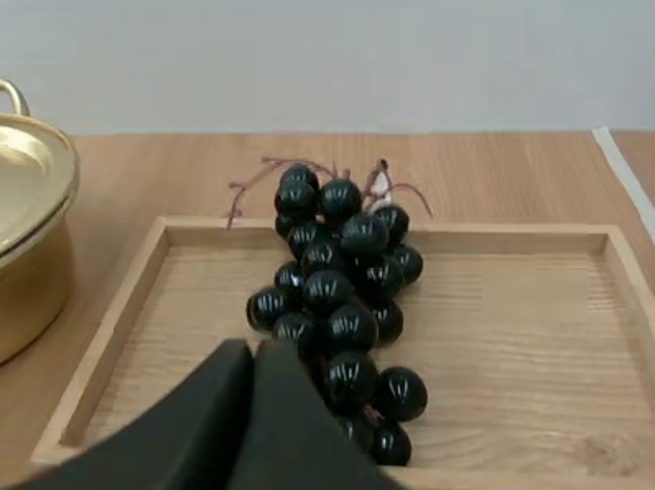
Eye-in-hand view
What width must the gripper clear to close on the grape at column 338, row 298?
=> 2 cm.
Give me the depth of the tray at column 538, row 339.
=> 30 cm.
